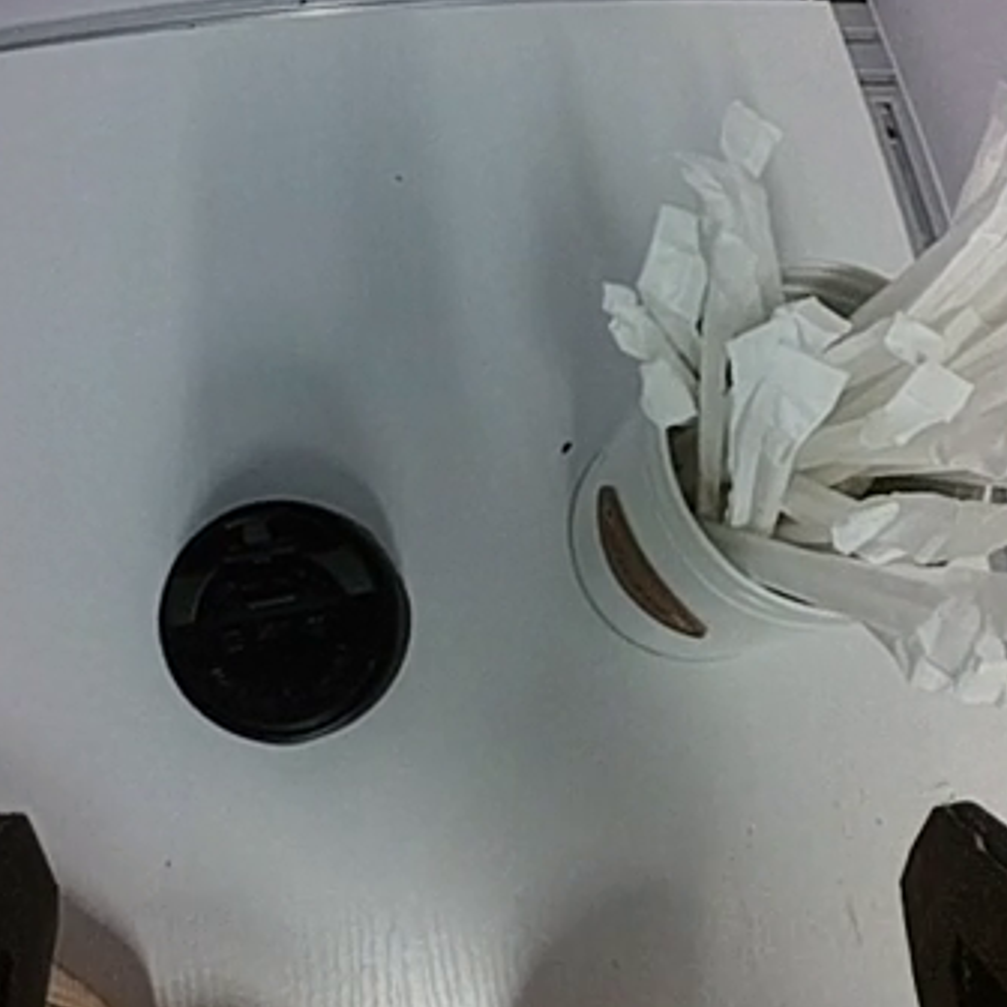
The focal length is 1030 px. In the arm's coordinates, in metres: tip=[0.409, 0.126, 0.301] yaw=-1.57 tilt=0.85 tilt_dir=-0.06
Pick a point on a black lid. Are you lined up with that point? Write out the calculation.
Black lid: pixel (283, 597)
Spot straight below the gripper: (431, 788)
Gap right in the image ~ -0.052 m
Gap up in the image ~ 0.069 m
Image right, in the arm's axes = (cos(yaw), sin(yaw)) = (cos(-1.57), sin(-1.57)) = (0.001, -1.000)
Image up, in the arm's axes = (-sin(yaw), cos(yaw)) = (1.000, 0.001)
Move = gap right * image right + gap up * image up = -0.052 * (0.001, -1.000) + 0.069 * (1.000, 0.001) = (0.069, 0.052) m
Goal = tip + move = (0.409, 0.126) + (0.069, 0.052) = (0.478, 0.178) m
Length of the move = sqrt(0.069**2 + 0.052**2) = 0.086 m
Lined up (within 0.02 m)? 0.086 >= 0.02, so no
